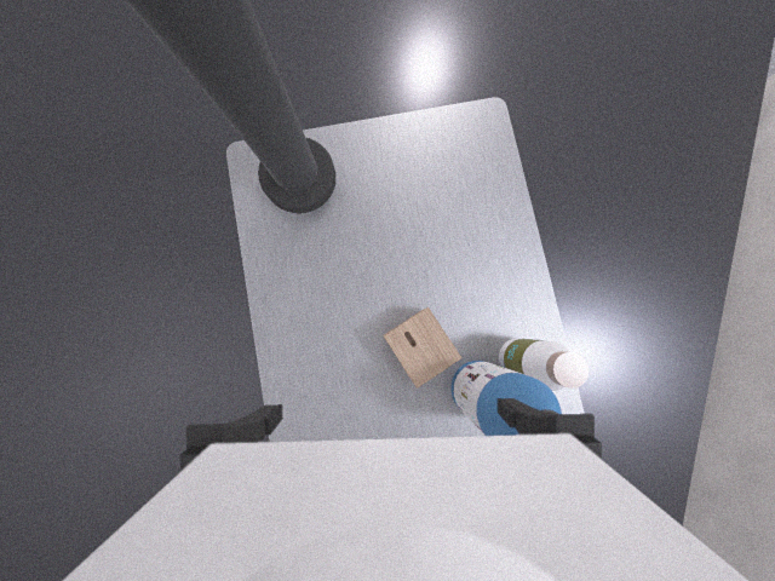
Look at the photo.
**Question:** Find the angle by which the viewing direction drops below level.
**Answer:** 84°

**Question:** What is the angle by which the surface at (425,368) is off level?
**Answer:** 0°

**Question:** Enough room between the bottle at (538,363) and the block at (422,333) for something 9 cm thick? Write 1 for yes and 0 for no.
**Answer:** 0

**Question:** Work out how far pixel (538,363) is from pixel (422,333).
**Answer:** 11 cm

